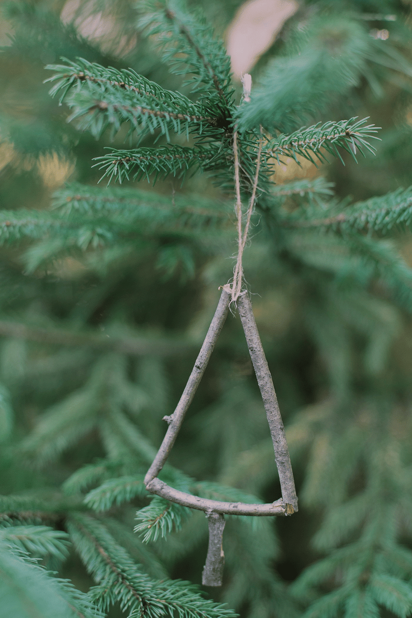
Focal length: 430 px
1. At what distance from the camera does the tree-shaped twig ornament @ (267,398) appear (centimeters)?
23.8 centimeters
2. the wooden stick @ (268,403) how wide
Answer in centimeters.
0.7 centimeters
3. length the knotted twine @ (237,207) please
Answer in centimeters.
12.3 centimeters
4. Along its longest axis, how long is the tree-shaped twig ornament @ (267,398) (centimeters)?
28.2 centimeters
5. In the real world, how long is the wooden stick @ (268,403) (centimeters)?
12.2 centimeters
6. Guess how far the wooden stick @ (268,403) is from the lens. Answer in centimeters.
23.8 centimeters
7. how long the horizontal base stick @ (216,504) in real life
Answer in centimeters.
8.1 centimeters
